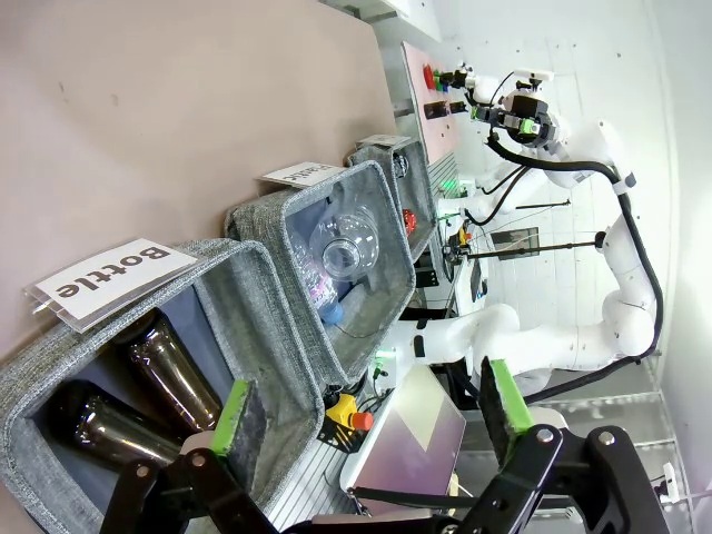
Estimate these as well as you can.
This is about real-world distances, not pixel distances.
Measured point to point, pixel (307, 292) and pixel (592, 302) are 365 cm apart.
Pixel (605, 484) and pixel (179, 394) are 31 cm apart.
Of pixel (625, 105) and pixel (605, 484), the one sitting further away is pixel (625, 105).
The depth at pixel (179, 394) is 30 cm.
The picture puts pixel (592, 302) at a depth of 328 cm.
Between pixel (287, 18) and pixel (625, 105), the distance is 317 cm.
Of the pair pixel (665, 145) and pixel (307, 292), the one farther out is pixel (665, 145).
From the viewpoint of this photo, pixel (287, 18) is 56 cm away.
